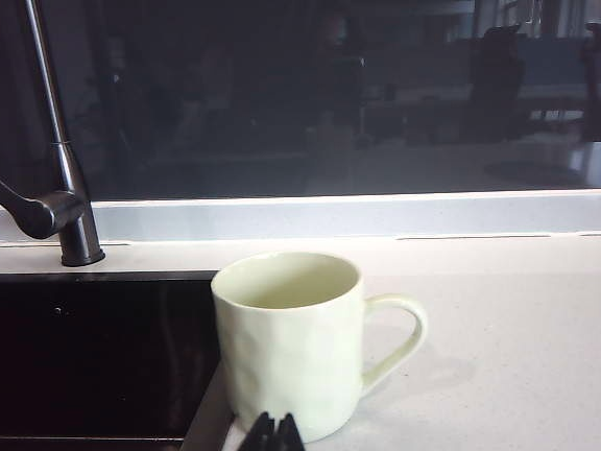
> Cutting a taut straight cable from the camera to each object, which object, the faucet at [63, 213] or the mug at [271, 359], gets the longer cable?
the faucet
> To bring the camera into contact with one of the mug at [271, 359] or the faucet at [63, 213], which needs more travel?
the faucet
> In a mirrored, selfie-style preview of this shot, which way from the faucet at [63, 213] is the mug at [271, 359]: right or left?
left
